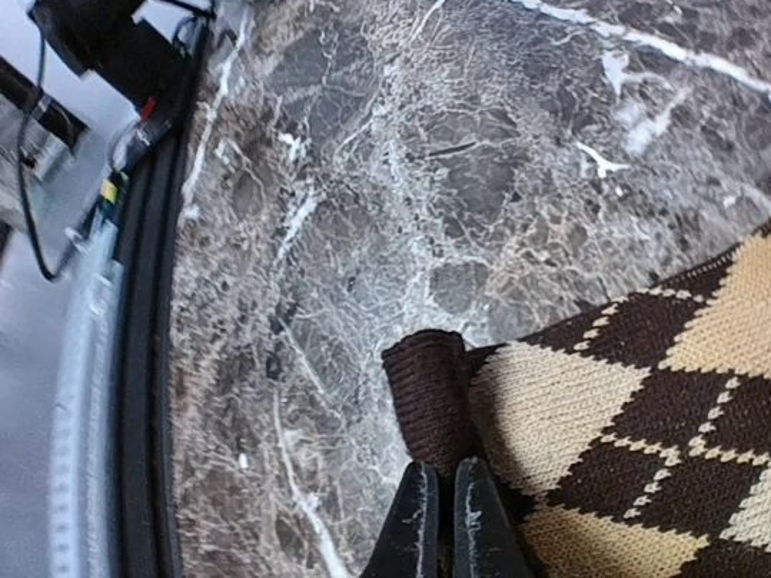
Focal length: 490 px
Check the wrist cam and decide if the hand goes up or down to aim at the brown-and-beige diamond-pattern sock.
Up.
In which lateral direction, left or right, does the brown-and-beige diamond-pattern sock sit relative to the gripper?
Right.
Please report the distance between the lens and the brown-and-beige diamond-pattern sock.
Around 3.1 inches.
